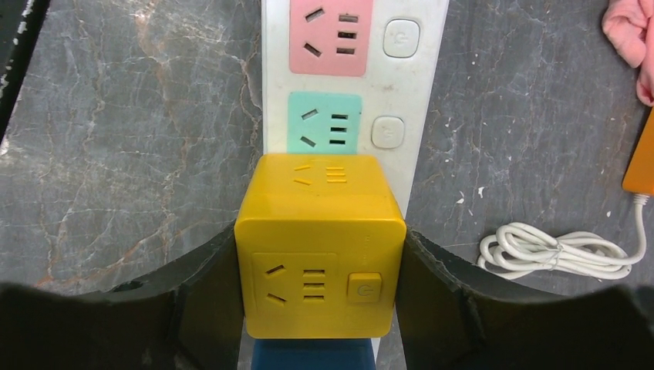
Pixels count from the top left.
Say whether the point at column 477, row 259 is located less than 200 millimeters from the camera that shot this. no
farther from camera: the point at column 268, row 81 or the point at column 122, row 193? the point at column 122, row 193
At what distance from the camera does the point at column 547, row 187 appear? 349 millimeters
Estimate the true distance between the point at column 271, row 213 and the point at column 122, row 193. 152 millimeters
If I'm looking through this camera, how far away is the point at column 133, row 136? 211 millimeters
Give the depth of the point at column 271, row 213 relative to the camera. 112 millimeters
